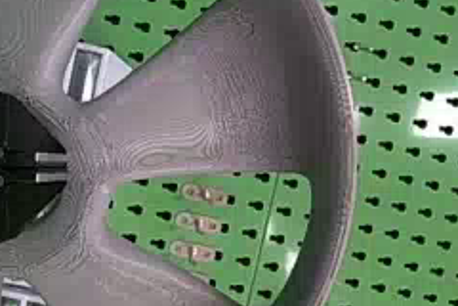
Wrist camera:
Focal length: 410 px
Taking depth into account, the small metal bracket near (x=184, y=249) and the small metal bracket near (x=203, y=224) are 0.054 metres apart.
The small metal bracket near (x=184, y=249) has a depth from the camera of 0.701 metres.
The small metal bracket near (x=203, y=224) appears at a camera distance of 0.700 metres.
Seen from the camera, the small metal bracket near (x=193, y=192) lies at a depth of 0.696 metres.
